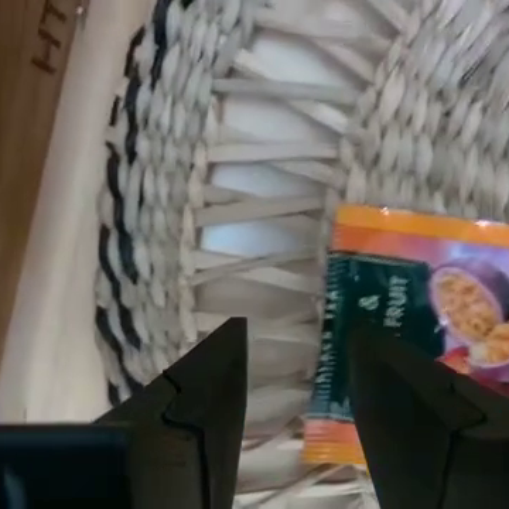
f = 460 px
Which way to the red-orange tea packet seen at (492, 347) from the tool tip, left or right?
right
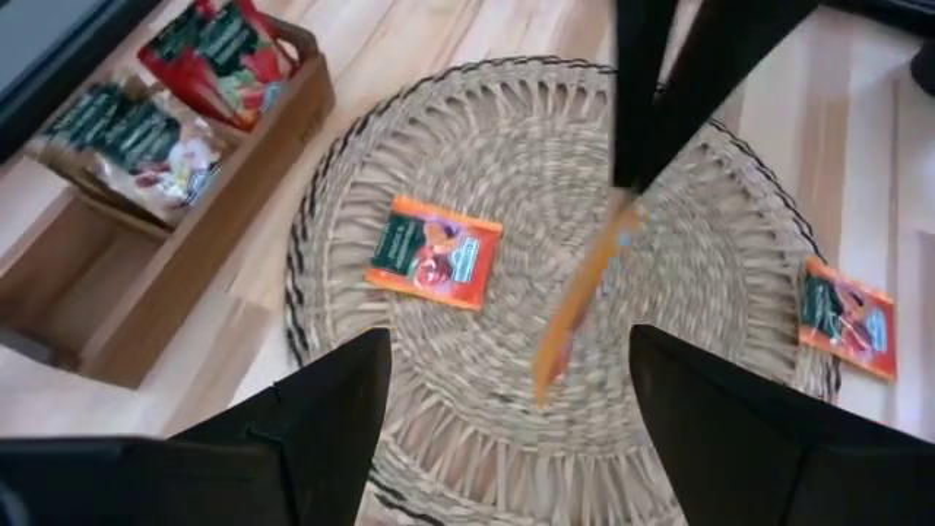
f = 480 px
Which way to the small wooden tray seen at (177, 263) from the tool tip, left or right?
left
